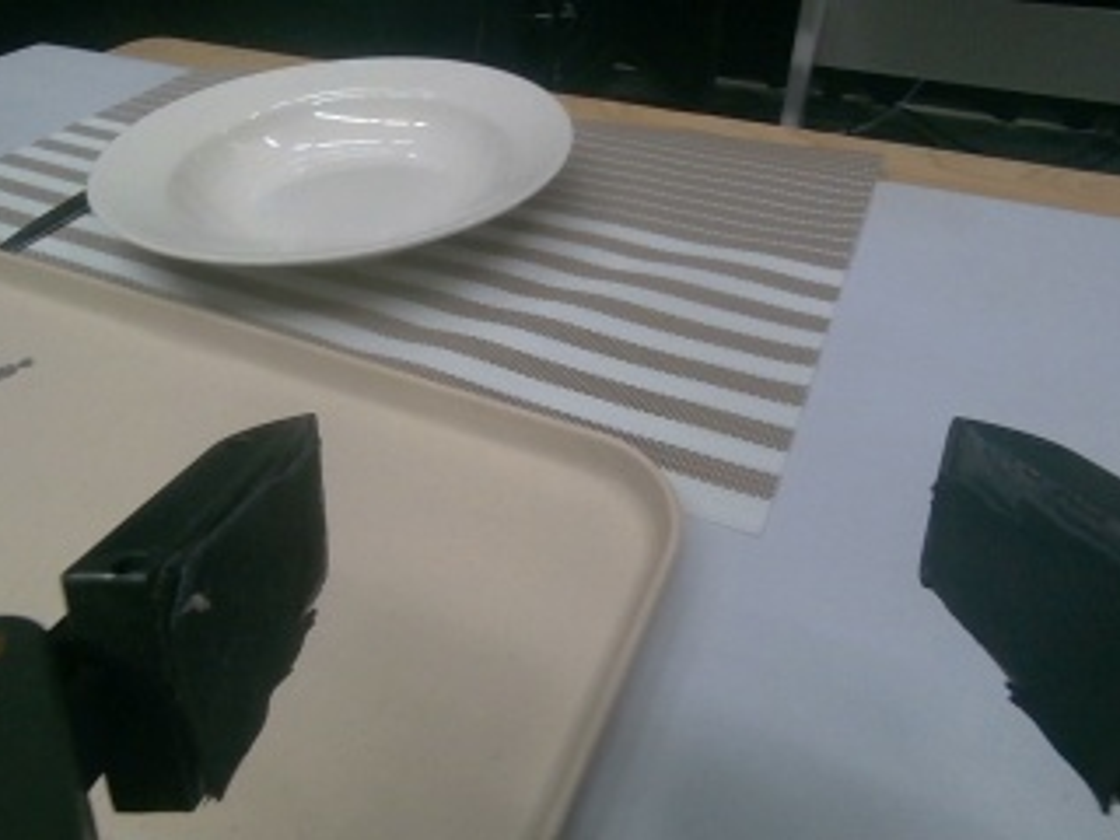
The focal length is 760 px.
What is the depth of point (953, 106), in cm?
187.4
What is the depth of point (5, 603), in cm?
20.7
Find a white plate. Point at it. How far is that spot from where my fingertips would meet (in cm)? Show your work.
Where the fingertips would meet: pixel (608, 464), depth ≈ 11.2 cm
White plate: pixel (330, 162), depth ≈ 38.9 cm
Ahead = object depth − fingertip depth = 38.9 − 11.2 = 27.7 cm
Right of the fingertips ≈ -12.0 cm
Down from the fingertips ≈ -13.8 cm
Straight-line distance = √(ahead² + right² + down²) = √(27.7² + (-12.0)² + (-13.8)²) = 33.2 cm
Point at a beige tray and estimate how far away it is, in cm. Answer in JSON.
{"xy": [502, 516], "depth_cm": 22.4}
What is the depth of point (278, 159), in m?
0.39
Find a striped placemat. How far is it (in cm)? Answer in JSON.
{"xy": [624, 309], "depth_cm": 30.1}
